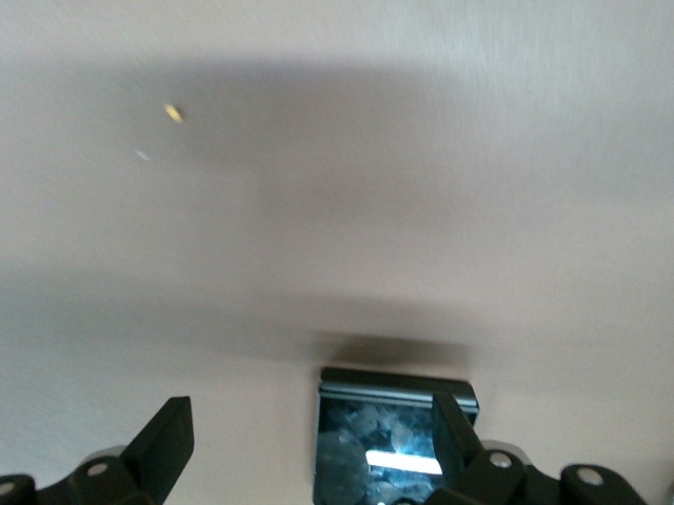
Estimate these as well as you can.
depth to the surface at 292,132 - 15.3 centimeters
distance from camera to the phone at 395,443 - 18.9 centimeters
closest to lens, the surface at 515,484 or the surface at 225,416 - the surface at 515,484
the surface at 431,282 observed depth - 17.3 centimeters
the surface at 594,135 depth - 14.6 centimeters
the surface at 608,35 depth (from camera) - 13.4 centimeters
